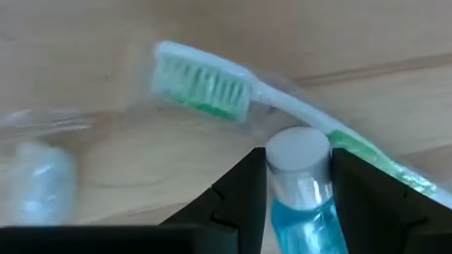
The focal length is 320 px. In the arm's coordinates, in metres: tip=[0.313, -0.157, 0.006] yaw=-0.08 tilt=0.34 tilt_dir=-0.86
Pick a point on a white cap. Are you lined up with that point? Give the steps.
White cap: at (298, 150)
Spot straight below the gripper: (297, 158)
Offset right in the picture: about -0.002 m
Offset up in the picture: about 0.007 m
Picture right, in the arm's axes = (cos(yaw), sin(yaw)) = (cos(-0.08), sin(-0.08)) = (0.997, -0.080)
Picture up, in the arm's axes = (-sin(yaw), cos(yaw)) = (0.080, 0.997)
Move = offset right * picture right + offset up * picture up = -0.002 * (0.997, -0.080) + 0.007 * (0.080, 0.997) = (-0.001, 0.007) m
New position = tip + move = (0.313, -0.157) + (-0.001, 0.007) = (0.312, -0.150) m
Length of the move = sqrt((-0.001)^2 + 0.007^2) = 0.007 m
Lined up (within 0.02 m)? 0.007 < 0.02, so yes
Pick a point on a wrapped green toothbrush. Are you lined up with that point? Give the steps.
Wrapped green toothbrush: at (247, 94)
Spot straight below the gripper: (297, 158)
Offset right in the picture: about -0.015 m
Offset up in the picture: about 0.024 m
Picture right, in the arm's axes = (cos(yaw), sin(yaw)) = (cos(-0.08), sin(-0.08)) = (0.997, -0.080)
Picture up, in the arm's axes = (-sin(yaw), cos(yaw)) = (0.080, 0.997)
Move = offset right * picture right + offset up * picture up = -0.015 * (0.997, -0.080) + 0.024 * (0.080, 0.997) = (-0.013, 0.025) m
New position = tip + move = (0.313, -0.157) + (-0.013, 0.025) = (0.300, -0.132) m
Length of the move = sqrt((-0.013)^2 + 0.025^2) = 0.028 m
Lined up (within 0.02 m)? 0.028 >= 0.02, so no
